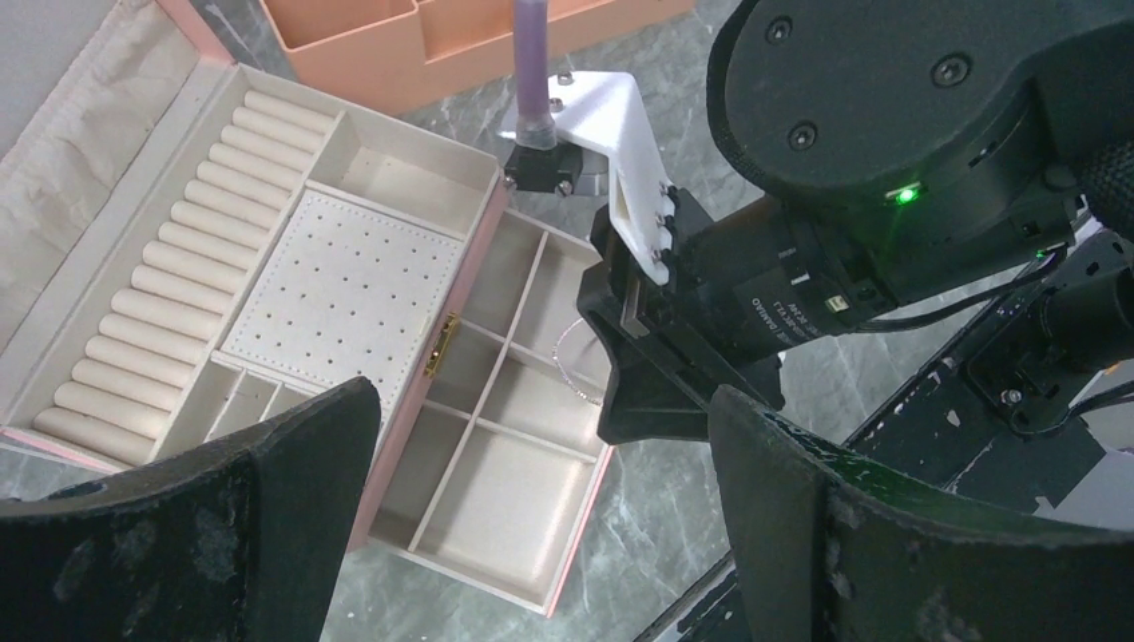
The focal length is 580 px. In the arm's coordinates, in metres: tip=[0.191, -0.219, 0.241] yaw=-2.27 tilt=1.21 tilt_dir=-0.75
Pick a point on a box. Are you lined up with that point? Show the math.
Box: at (309, 257)
Where the gripper would land, going straight down: (507, 465)
Error right in the picture: about -0.115 m
Error up in the picture: about 0.102 m
Picture right, in the arm's axes = (cos(yaw), sin(yaw)) = (cos(-2.27), sin(-2.27)) = (-0.644, -0.765)
Picture up, in the arm's axes = (-sin(yaw), cos(yaw)) = (0.765, -0.644)
Move = error right * picture right + error up * picture up = -0.115 * (-0.644, -0.765) + 0.102 * (0.765, -0.644) = (0.152, 0.022) m
New position = tip + move = (0.191, -0.219) + (0.152, 0.022) = (0.343, -0.197) m
Length of the move = sqrt(0.152^2 + 0.022^2) = 0.154 m
Lined up (within 0.02 m)? 0.154 >= 0.02, so no
